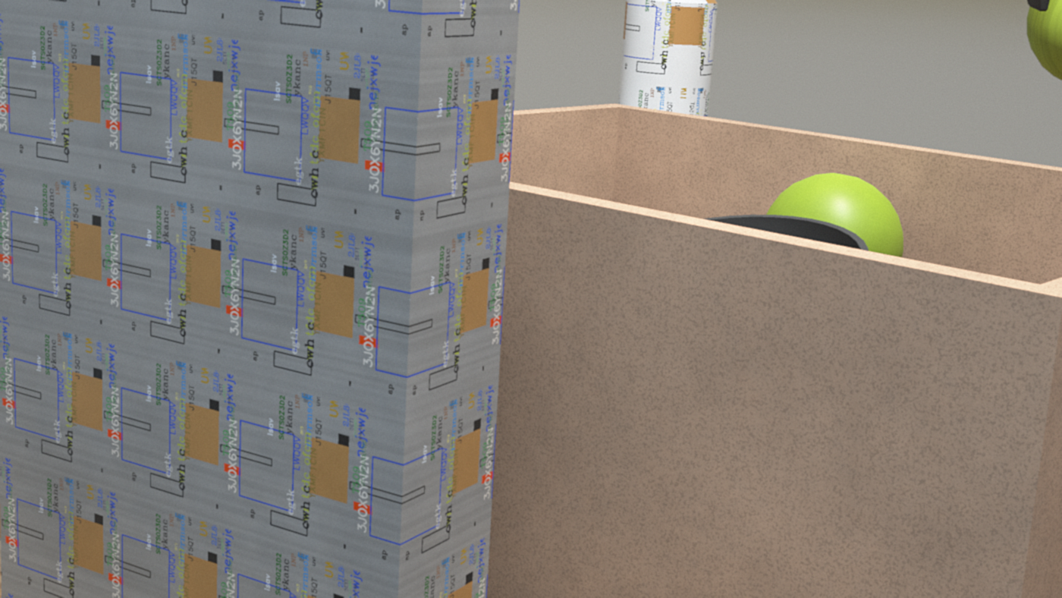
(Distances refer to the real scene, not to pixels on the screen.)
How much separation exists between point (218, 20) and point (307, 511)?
6.68 inches

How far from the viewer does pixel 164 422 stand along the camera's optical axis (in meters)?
0.558

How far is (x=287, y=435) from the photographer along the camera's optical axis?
1.730 feet

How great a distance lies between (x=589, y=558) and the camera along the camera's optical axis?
598 mm

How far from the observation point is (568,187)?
2.935 feet

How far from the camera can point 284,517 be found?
535mm

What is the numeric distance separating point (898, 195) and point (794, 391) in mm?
310

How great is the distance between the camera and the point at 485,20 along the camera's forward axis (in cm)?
50.0

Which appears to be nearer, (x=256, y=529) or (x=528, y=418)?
(x=256, y=529)

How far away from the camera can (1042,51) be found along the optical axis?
865 millimetres

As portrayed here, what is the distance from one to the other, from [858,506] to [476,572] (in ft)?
0.457

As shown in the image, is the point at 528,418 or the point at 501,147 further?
the point at 528,418

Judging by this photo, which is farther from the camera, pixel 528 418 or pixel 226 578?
pixel 528 418

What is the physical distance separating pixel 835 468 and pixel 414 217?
167 millimetres

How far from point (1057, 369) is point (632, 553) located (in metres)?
0.185

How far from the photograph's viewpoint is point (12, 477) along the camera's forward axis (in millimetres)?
608

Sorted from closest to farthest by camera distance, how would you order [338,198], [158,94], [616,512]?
[338,198]
[158,94]
[616,512]

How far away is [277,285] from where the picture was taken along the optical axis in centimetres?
51.8

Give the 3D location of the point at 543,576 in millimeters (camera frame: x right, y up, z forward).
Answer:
(5, -112, 616)

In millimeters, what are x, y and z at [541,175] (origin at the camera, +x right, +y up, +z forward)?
(6, 70, 874)

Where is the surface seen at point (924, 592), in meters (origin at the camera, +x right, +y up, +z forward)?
(0.130, -0.097, 0.505)

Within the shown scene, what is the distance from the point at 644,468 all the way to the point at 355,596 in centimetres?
12.1

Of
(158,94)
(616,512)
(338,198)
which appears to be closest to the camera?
(338,198)
